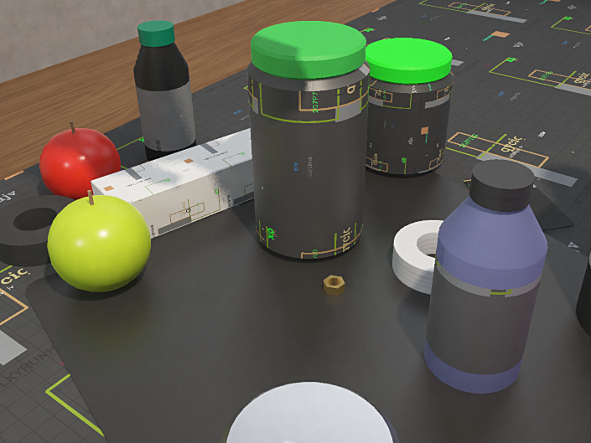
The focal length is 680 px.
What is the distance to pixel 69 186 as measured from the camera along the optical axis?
0.529 meters

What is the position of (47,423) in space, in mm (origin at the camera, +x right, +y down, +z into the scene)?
(-136, 110, 372)

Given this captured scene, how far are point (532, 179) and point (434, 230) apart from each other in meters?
0.157

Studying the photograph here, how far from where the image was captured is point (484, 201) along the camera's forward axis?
1.092 feet

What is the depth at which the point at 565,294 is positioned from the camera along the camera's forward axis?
17.86 inches

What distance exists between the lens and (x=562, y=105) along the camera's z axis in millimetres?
709

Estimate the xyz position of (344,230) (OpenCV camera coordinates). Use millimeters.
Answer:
(34, 6, 477)

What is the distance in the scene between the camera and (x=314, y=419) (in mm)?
326

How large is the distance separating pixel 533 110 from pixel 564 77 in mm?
107

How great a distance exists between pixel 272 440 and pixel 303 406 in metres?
0.024

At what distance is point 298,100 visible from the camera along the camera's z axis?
41.4 centimetres

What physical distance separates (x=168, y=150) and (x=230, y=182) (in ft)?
0.318

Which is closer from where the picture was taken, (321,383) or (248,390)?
(321,383)

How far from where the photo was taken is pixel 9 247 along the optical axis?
0.481 m

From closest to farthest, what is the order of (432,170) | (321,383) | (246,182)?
(321,383)
(246,182)
(432,170)

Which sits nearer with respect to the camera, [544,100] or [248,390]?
[248,390]

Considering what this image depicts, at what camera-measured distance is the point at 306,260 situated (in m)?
0.487
